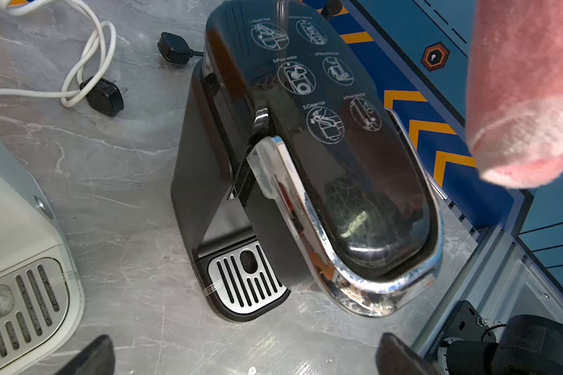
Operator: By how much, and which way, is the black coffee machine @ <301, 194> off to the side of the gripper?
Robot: right 3 cm
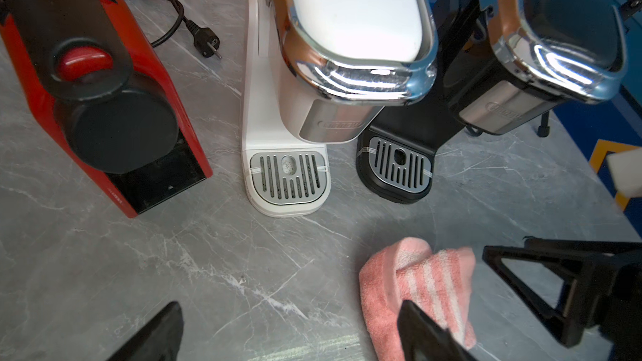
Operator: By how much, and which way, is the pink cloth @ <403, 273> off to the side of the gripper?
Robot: right 12 cm
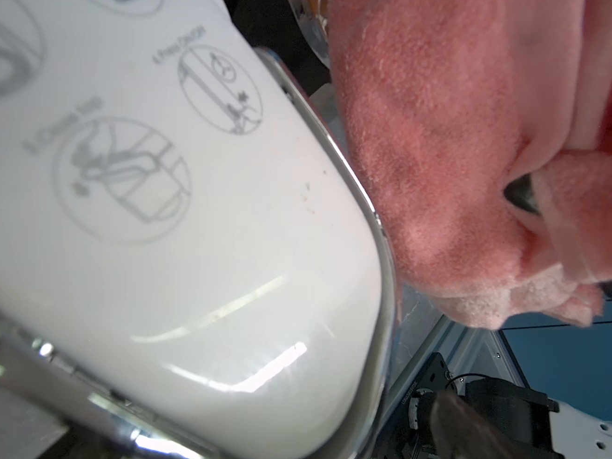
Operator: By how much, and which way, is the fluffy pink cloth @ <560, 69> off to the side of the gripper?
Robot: right 8 cm
